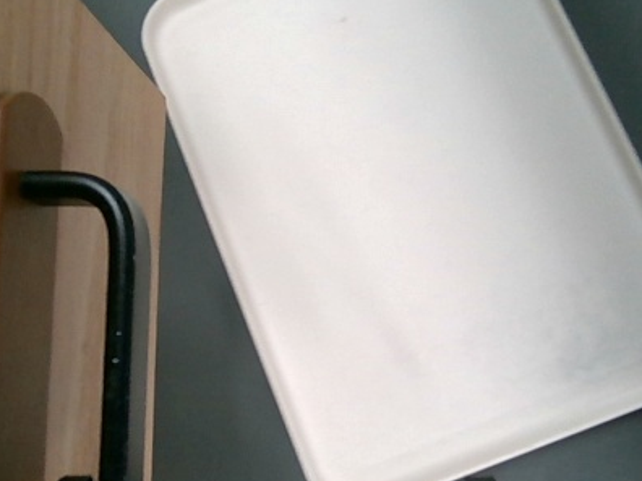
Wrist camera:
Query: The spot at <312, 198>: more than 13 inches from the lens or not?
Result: Yes.
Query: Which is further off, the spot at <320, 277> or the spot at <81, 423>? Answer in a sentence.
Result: Seen from the camera, of the spot at <320, 277> and the spot at <81, 423> the further one is the spot at <320, 277>.
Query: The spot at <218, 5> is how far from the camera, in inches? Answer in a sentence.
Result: By my estimate, the spot at <218, 5> is 17.9 inches from the camera.
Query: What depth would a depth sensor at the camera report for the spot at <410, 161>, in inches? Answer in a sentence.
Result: The spot at <410, 161> has a depth from the camera of 16.6 inches.
